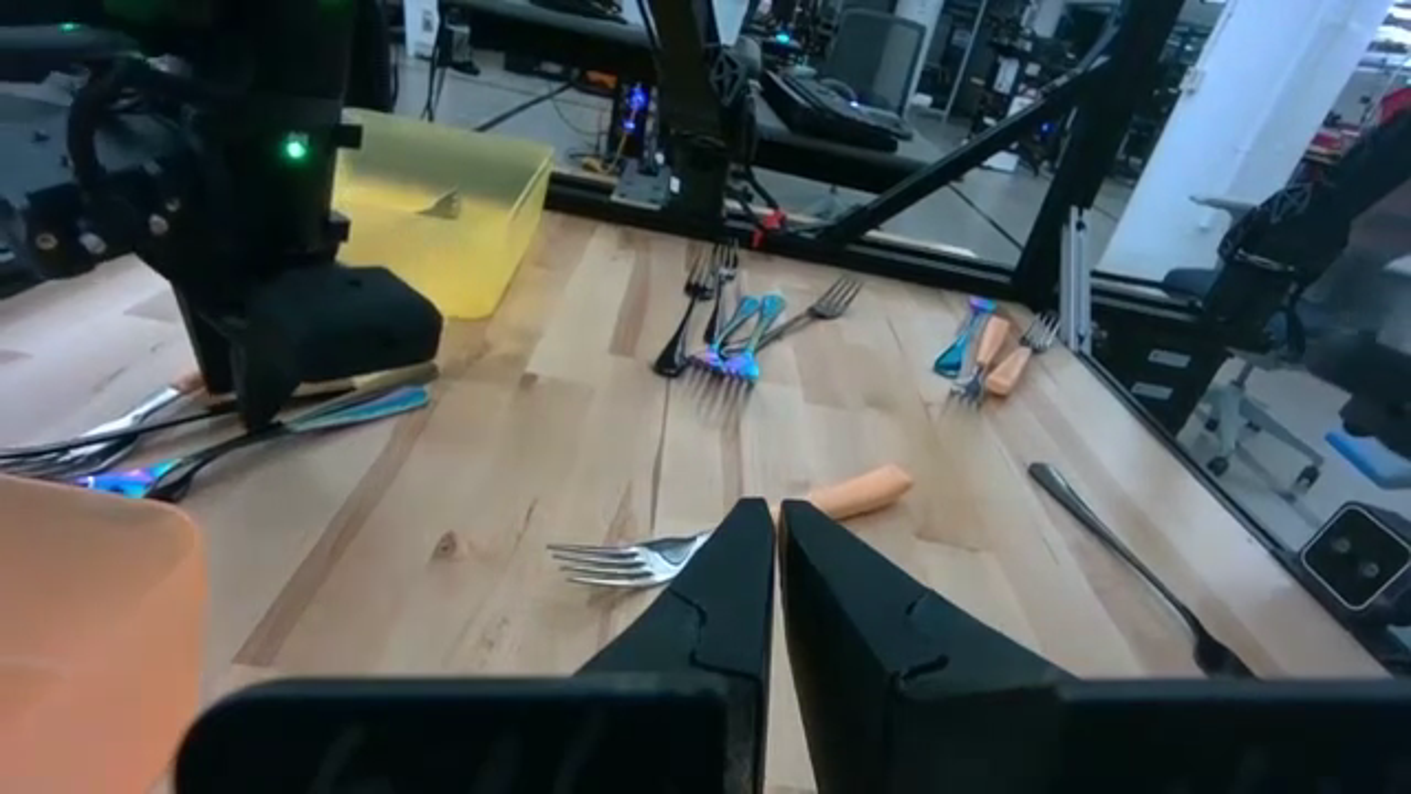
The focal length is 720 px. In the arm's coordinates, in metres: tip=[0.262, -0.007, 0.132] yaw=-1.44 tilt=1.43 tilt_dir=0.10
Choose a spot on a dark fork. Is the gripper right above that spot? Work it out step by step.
Dark fork: pixel (669, 367)
Spot straight below the gripper: below the picture
Error right in the picture: about -0.010 m
Error up in the picture: about 0.334 m
Picture right, in the arm's axes = (cos(yaw), sin(yaw)) = (cos(-1.44), sin(-1.44)) = (0.130, -0.991)
Picture up, in the arm's axes = (-sin(yaw), cos(yaw)) = (0.991, 0.130)
Move = error right * picture right + error up * picture up = -0.010 * (0.130, -0.991) + 0.334 * (0.991, 0.130) = (0.330, 0.053) m
New position = tip + move = (0.262, -0.007) + (0.330, 0.053) = (0.592, 0.046) m
Length of the move = sqrt(0.330^2 + 0.053^2) = 0.334 m
Lined up (within 0.02 m)? 0.334 >= 0.02, so no
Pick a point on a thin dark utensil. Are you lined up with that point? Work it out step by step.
Thin dark utensil: pixel (1218, 660)
Spot straight below the gripper: below the picture
Error right in the picture: about 0.257 m
Error up in the picture: about 0.143 m
Picture right, in the arm's axes = (cos(yaw), sin(yaw)) = (cos(-1.44), sin(-1.44)) = (0.130, -0.991)
Picture up, in the arm's axes = (-sin(yaw), cos(yaw)) = (0.991, 0.130)
Move = error right * picture right + error up * picture up = 0.257 * (0.130, -0.991) + 0.143 * (0.991, 0.130) = (0.175, -0.236) m
New position = tip + move = (0.262, -0.007) + (0.175, -0.236) = (0.437, -0.243) m
Length of the move = sqrt(0.175^2 + (-0.236)^2) = 0.294 m
Lined up (within 0.02 m)? 0.294 >= 0.02, so no
